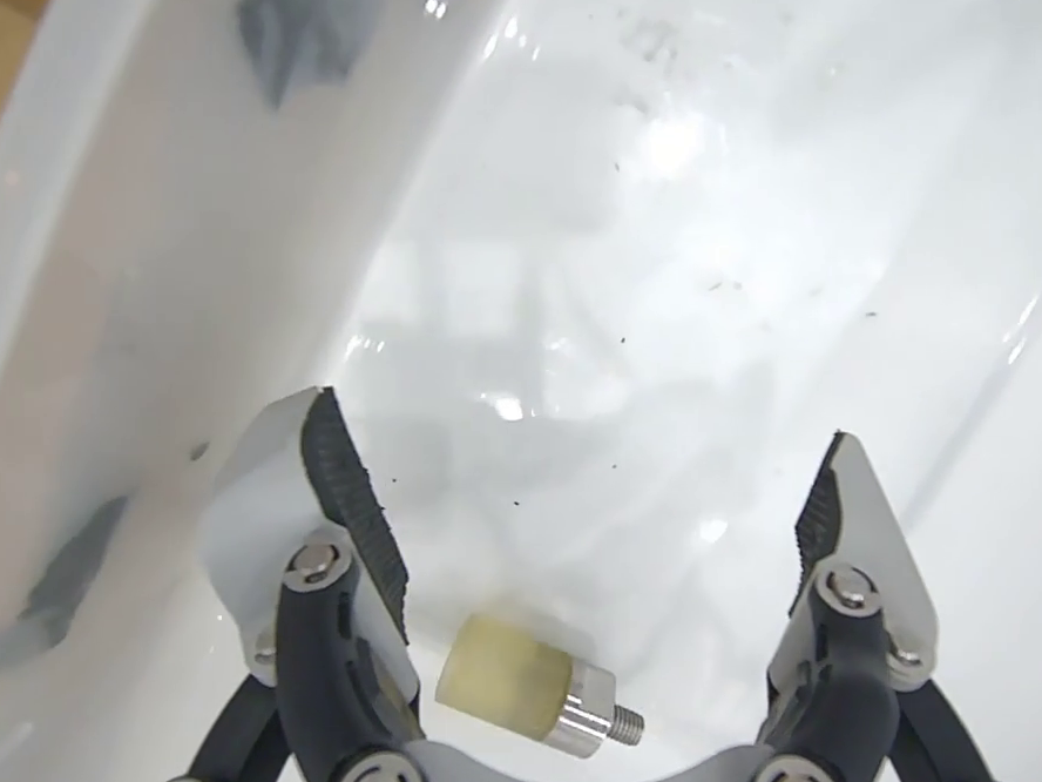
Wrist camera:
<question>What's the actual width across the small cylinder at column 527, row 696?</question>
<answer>About 26 mm</answer>
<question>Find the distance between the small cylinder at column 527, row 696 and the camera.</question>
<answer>About 157 mm</answer>
